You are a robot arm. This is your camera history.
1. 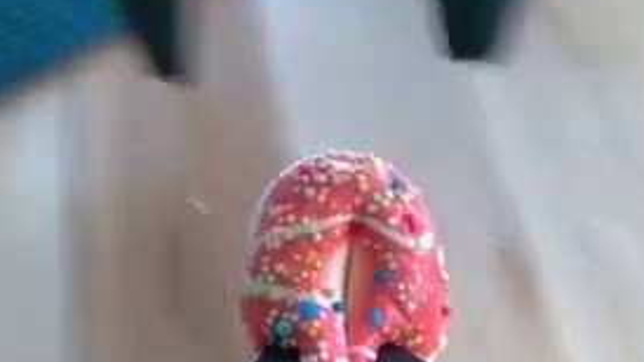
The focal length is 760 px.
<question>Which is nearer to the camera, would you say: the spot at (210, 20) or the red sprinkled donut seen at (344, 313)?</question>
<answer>Between the spot at (210, 20) and the red sprinkled donut seen at (344, 313), the one that comes first in depth is the red sprinkled donut seen at (344, 313).</answer>
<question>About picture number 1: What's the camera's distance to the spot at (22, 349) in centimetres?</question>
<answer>Looking through the camera, the spot at (22, 349) is about 13.2 cm away.</answer>
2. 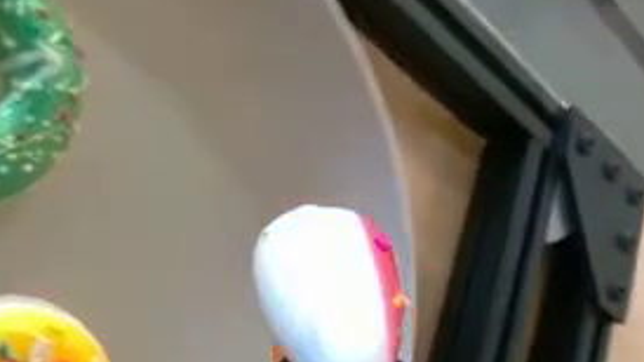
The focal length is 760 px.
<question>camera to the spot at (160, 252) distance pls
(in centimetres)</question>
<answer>The z-distance from the camera to the spot at (160, 252) is 18.5 cm.</answer>
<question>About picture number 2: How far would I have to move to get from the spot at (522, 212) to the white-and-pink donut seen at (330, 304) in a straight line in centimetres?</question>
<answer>The distance from the spot at (522, 212) to the white-and-pink donut seen at (330, 304) is 19.1 cm.</answer>
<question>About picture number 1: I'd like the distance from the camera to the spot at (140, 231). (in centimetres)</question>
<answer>The camera sees the spot at (140, 231) at a depth of 14.9 cm.</answer>
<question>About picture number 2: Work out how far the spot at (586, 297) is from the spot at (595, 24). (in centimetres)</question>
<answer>The segment joining the spot at (586, 297) and the spot at (595, 24) has a length of 212.5 cm.</answer>
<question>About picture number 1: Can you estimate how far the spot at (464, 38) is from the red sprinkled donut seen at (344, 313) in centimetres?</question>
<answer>distance from the red sprinkled donut seen at (344, 313) to the spot at (464, 38) is roughly 4.7 cm</answer>
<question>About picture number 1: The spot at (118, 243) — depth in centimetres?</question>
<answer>The spot at (118, 243) has a depth from the camera of 14.7 cm.</answer>
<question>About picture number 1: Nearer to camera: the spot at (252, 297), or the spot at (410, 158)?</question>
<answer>Of the spot at (252, 297) and the spot at (410, 158), the shallower in depth is the spot at (252, 297).</answer>
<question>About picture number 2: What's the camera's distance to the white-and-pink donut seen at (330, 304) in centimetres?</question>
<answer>The scene depth at the white-and-pink donut seen at (330, 304) is 9.4 cm.</answer>
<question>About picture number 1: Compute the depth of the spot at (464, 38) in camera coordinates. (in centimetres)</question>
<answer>The spot at (464, 38) has a depth from the camera of 12.1 cm.</answer>
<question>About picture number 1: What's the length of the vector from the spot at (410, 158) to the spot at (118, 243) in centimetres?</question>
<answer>Measured point to point, the spot at (410, 158) and the spot at (118, 243) are 6.5 cm apart.</answer>
